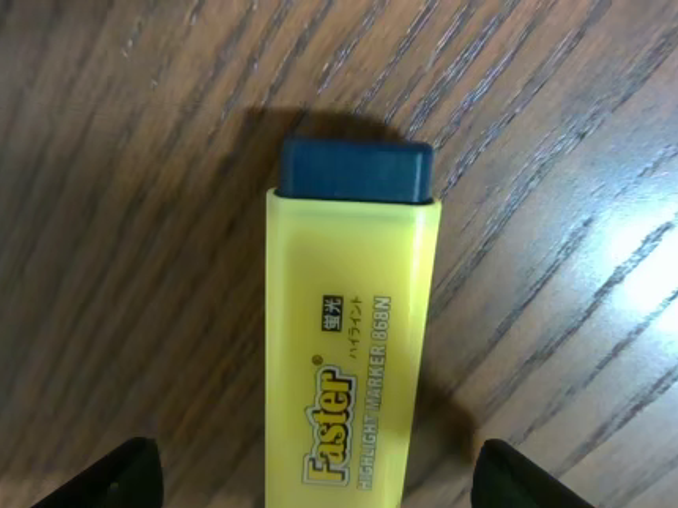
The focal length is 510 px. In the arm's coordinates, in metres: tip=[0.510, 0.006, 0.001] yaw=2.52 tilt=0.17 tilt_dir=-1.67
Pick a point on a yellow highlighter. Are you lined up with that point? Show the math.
Yellow highlighter: pixel (352, 210)
Where the gripper would land: (308, 465)
Error right in the image ≈ 0.006 m
Error up in the image ≈ 0.050 m
Image right, in the arm's axes = (cos(yaw), sin(yaw)) = (cos(2.52), sin(2.52)) = (-0.813, 0.582)
Image up, in the arm's axes = (-sin(yaw), cos(yaw)) = (-0.582, -0.813)
Move = error right · image right + error up · image up = 0.006 · (-0.813, 0.582) + 0.050 · (-0.582, -0.813) = (-0.034, -0.037) m
Target = tip + move = (0.510, 0.006) + (-0.034, -0.037) = (0.476, -0.031) m
Distance to move = √((-0.034)² + (-0.037)²) = 0.050 m
Lined up (within 0.02 m)? 0.050 ≥ 0.02, so no
